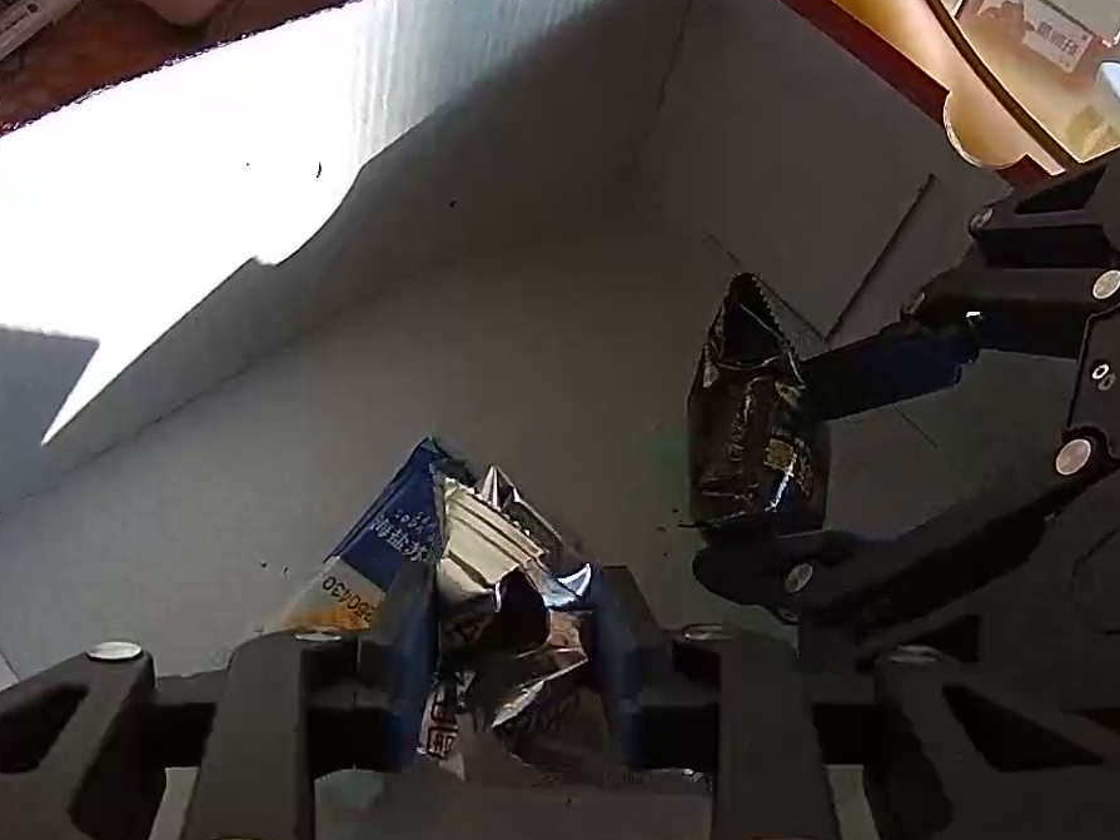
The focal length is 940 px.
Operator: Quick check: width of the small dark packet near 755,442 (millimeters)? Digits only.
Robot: 29
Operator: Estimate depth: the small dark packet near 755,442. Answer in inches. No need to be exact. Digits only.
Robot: 8
